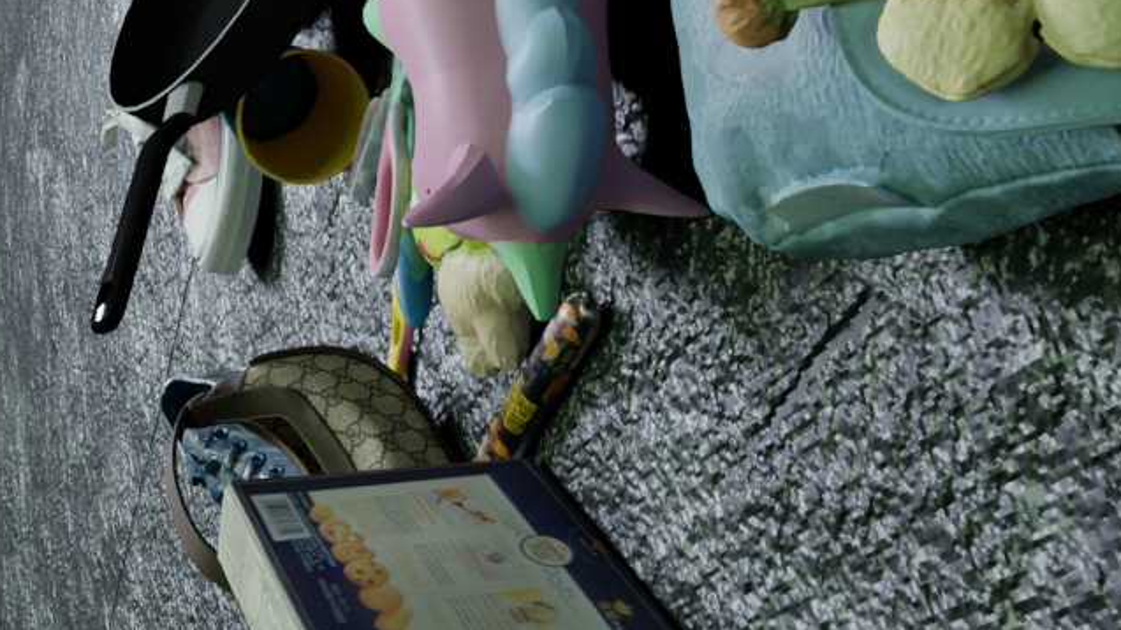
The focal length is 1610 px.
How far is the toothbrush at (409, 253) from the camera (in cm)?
83.4
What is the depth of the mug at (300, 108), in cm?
95.6
